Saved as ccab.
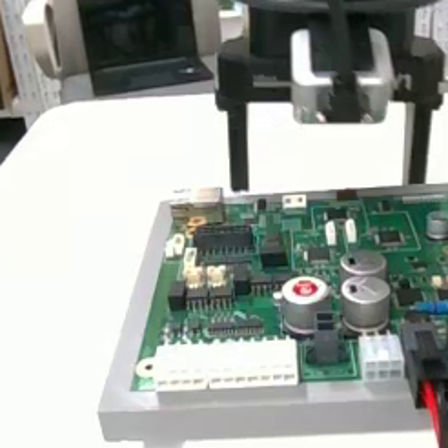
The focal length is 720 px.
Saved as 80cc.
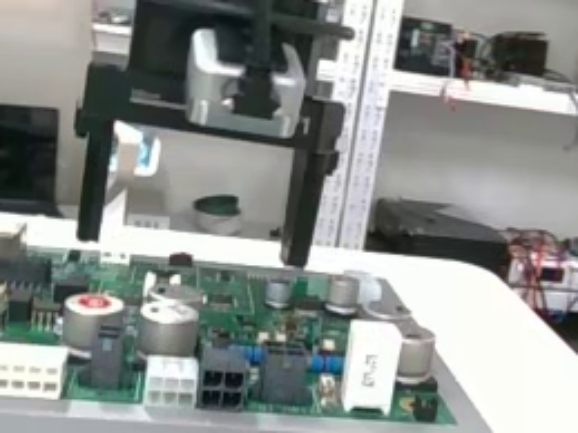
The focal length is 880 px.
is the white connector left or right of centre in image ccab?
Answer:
right
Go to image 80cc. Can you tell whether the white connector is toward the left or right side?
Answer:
left
